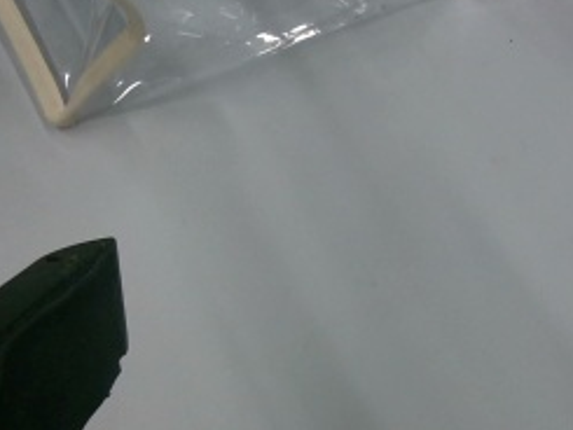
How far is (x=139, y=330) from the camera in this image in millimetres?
216

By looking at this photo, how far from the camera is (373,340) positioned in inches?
8.57

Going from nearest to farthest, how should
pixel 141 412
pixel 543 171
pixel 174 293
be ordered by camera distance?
1. pixel 141 412
2. pixel 174 293
3. pixel 543 171

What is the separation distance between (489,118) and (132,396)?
22.1 centimetres

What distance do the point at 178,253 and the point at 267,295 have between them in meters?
0.044

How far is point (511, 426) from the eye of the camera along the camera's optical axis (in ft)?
0.672

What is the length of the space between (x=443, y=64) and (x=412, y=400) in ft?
0.599

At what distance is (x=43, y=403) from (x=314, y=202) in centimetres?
18.5

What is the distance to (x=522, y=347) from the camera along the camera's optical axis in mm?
219

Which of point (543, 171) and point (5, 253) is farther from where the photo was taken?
point (543, 171)

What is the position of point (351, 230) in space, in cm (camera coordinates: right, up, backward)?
(3.1, -0.7, -23.9)

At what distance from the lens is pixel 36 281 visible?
0.074m

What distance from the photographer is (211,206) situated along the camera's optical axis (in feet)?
0.789

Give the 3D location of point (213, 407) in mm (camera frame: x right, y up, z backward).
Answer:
(-29, -78, -205)

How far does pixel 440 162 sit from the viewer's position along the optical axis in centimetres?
25.6

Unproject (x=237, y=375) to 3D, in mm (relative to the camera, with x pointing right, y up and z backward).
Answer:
(-20, -66, -210)

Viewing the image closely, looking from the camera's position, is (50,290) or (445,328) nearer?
(50,290)

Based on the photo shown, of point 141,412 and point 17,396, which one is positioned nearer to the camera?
point 17,396

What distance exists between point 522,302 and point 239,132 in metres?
0.159

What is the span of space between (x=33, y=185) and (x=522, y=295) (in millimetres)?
231

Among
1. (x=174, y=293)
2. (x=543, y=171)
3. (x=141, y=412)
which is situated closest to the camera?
(x=141, y=412)

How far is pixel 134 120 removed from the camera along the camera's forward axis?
0.846 feet

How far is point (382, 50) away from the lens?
284mm
